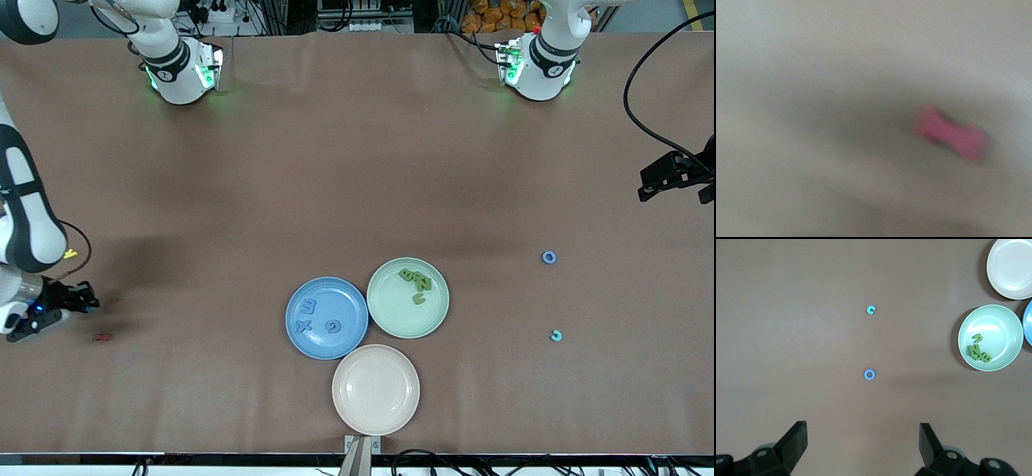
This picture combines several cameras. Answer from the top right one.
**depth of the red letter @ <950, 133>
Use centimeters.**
17 centimeters

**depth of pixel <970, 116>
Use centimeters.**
17 centimeters

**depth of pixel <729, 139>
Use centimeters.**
20 centimeters

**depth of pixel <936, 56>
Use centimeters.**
17 centimeters

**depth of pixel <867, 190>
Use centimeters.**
18 centimeters

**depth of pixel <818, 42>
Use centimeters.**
19 centimeters

